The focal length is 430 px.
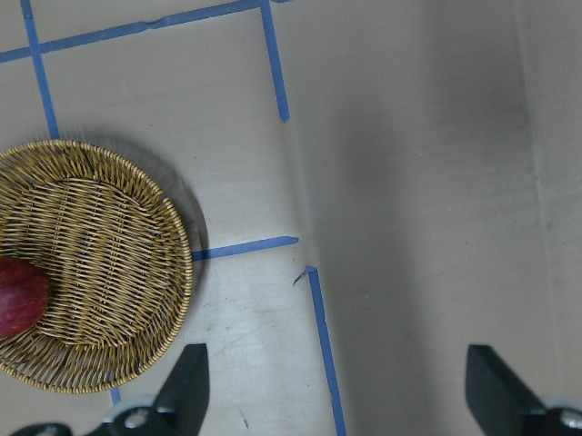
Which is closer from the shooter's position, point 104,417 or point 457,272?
point 104,417

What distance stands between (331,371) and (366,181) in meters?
0.204

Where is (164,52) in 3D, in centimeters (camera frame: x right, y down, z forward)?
(-13.3, -16.5, 42.1)

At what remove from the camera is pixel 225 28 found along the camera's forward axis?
41.6 cm

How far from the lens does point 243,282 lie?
0.443 meters

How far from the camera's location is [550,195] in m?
0.423

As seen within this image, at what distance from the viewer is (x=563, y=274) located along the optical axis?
43.1 cm

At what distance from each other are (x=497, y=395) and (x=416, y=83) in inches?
14.05

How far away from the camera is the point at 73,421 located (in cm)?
9.5

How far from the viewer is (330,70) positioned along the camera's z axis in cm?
41.7

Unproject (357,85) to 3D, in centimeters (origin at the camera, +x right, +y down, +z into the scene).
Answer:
(5.8, -13.0, 41.8)

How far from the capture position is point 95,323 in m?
0.444

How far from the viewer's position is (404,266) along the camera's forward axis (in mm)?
435

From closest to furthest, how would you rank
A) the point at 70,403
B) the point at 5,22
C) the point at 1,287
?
the point at 70,403
the point at 1,287
the point at 5,22

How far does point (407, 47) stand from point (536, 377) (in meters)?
0.364

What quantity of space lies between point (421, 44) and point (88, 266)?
0.401 metres

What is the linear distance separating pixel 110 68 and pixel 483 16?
1.210 feet

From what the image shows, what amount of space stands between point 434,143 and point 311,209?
0.454 feet

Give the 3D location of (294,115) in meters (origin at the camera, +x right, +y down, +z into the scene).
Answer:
(-0.004, -0.102, 0.424)

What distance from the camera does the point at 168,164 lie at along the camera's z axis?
43.4 centimetres

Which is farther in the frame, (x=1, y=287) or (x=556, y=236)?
(x=556, y=236)

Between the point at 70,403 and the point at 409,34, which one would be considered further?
the point at 409,34

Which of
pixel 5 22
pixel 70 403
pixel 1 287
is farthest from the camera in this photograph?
pixel 5 22
